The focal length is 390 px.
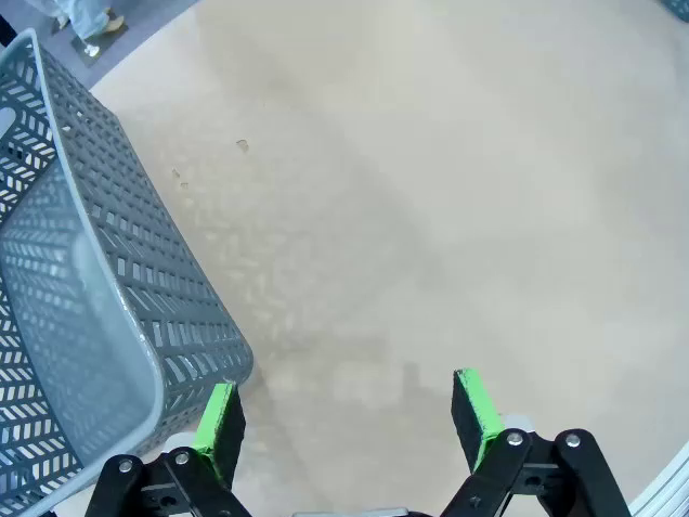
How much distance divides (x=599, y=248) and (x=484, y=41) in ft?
0.607

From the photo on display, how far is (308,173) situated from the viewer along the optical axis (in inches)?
10.61

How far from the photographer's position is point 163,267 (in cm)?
20.6

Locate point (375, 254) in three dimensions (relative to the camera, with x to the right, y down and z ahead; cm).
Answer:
(2.0, -0.3, 25.4)

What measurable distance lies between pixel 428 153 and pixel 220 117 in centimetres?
16.4

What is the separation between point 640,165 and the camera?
239 millimetres

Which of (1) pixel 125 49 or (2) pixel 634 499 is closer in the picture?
(2) pixel 634 499

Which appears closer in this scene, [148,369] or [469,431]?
[469,431]

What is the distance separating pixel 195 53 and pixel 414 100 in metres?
0.202

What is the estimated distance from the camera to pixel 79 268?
27.9 centimetres

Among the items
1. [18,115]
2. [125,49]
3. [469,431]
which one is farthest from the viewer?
[125,49]

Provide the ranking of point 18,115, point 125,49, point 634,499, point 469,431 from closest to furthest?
1. point 469,431
2. point 634,499
3. point 18,115
4. point 125,49

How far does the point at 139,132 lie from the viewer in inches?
11.74

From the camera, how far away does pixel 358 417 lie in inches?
9.38

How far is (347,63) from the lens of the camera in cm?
28.2

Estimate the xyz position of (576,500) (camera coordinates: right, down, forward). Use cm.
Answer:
(5.7, 5.9, 7.1)

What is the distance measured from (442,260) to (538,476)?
0.173 meters

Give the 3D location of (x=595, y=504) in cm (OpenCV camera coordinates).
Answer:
(5.7, 5.6, 6.3)

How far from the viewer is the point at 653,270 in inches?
8.90

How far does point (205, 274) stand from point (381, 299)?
0.125m

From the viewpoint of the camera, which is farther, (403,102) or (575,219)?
(403,102)

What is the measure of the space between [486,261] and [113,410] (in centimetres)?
29.8

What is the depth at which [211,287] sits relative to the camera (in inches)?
10.34
